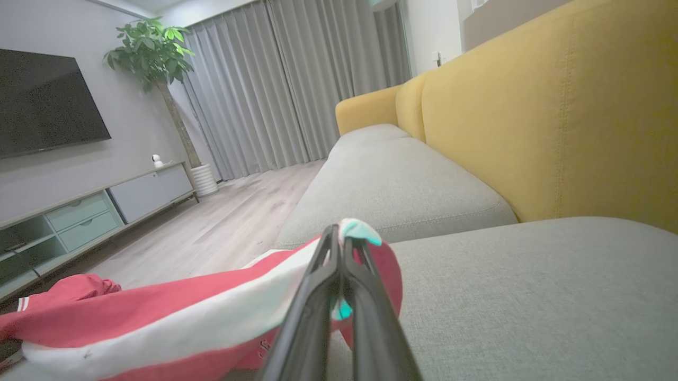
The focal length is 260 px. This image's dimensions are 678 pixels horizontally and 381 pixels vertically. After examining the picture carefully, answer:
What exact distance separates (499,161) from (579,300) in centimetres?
45.5

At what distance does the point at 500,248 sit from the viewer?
0.335 metres

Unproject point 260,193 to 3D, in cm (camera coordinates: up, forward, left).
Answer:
(18.4, 268.7, 81.5)

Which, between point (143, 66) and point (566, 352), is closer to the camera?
point (566, 352)

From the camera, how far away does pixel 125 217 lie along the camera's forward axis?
6.791 feet

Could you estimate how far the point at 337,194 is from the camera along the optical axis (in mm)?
748

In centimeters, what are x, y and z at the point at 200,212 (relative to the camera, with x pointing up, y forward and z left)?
(-1.2, 251.5, 134.6)

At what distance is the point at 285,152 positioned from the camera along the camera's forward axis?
151.53 inches

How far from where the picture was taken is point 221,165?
4017 mm

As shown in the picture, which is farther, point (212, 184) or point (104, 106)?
point (212, 184)

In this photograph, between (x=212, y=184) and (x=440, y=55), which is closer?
(x=440, y=55)

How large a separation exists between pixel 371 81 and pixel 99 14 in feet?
9.894

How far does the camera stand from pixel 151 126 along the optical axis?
115.14 inches

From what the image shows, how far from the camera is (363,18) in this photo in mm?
3140

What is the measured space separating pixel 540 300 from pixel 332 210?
477 mm

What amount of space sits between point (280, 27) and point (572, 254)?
393.5 cm

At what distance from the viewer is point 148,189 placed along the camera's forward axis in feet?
7.625
